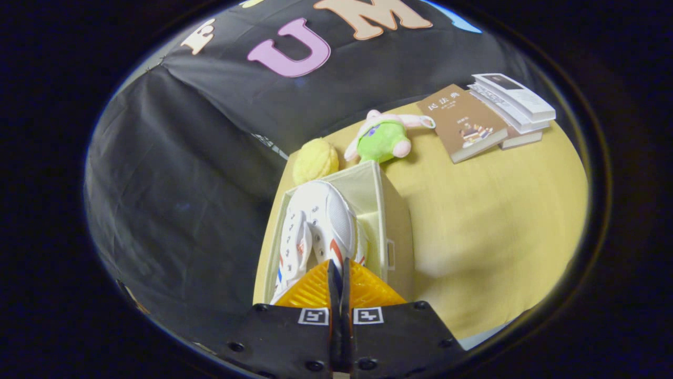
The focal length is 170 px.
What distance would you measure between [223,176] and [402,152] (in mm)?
714

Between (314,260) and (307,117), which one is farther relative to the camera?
(307,117)

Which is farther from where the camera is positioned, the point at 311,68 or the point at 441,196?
the point at 311,68

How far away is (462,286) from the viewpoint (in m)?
0.21

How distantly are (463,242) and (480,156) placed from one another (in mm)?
230

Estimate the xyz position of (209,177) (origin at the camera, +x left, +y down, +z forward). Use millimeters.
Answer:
(553, -92, 571)

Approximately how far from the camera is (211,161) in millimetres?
589

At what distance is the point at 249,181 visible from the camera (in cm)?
75.4

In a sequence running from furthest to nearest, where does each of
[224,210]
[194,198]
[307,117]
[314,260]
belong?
[307,117] > [224,210] > [194,198] > [314,260]

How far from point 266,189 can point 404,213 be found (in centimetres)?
73.6

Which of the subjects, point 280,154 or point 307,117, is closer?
point 307,117

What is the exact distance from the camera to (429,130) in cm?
41.1

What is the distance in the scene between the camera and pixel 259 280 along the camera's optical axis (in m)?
0.49

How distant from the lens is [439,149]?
0.37 metres

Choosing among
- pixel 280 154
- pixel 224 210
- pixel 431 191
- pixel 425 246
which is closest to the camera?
pixel 425 246

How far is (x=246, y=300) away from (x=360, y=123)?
96.0 cm

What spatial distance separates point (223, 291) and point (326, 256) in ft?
2.15

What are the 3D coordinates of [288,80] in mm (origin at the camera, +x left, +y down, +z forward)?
(227, -581, 566)

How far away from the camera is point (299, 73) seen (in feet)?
1.78

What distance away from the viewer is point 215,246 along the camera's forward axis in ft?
1.67

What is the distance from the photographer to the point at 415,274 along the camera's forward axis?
276mm

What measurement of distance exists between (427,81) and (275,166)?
0.92 m

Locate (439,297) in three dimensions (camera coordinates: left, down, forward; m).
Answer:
(-0.180, 0.212, 0.225)
